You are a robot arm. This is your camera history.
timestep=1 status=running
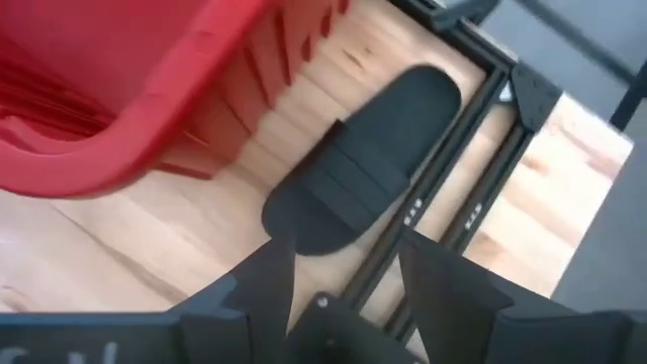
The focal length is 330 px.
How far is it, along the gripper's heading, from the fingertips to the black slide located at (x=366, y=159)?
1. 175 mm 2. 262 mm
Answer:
1.
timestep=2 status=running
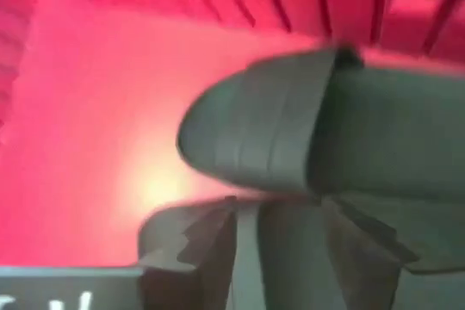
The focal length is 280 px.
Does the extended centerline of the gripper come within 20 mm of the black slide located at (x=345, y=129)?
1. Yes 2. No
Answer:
2.
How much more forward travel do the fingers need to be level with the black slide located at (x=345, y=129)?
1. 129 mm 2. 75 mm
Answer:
2.
